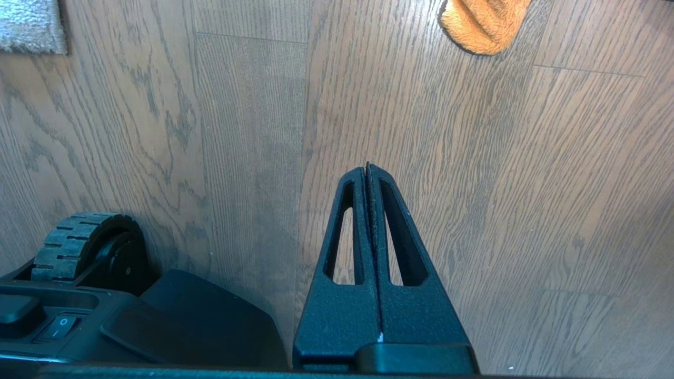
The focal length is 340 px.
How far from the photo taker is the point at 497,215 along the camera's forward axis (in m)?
0.46

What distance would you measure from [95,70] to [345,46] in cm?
29.7

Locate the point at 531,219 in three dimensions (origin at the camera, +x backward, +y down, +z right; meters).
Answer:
(-0.462, 0.038, 0.266)

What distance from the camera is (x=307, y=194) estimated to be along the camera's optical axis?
0.46 m

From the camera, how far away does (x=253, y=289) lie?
53.7cm

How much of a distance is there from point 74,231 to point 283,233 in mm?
249

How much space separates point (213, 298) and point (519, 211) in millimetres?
432

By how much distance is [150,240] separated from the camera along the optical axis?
0.51 meters

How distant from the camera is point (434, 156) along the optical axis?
16.59 inches

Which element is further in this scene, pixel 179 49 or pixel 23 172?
pixel 23 172

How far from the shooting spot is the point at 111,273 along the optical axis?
1.361 feet

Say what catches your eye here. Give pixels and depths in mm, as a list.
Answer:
- cloth [484, 21]: 326 mm
- ribbed wheel [79, 244]: 389 mm

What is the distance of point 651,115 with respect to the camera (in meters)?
0.40

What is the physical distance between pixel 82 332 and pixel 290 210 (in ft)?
0.84

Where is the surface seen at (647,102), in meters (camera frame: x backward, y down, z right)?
(-0.389, -0.103, 0.360)

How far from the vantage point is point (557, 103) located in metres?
0.39

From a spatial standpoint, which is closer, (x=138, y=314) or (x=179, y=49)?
(x=138, y=314)

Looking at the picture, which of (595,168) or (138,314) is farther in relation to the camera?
(595,168)
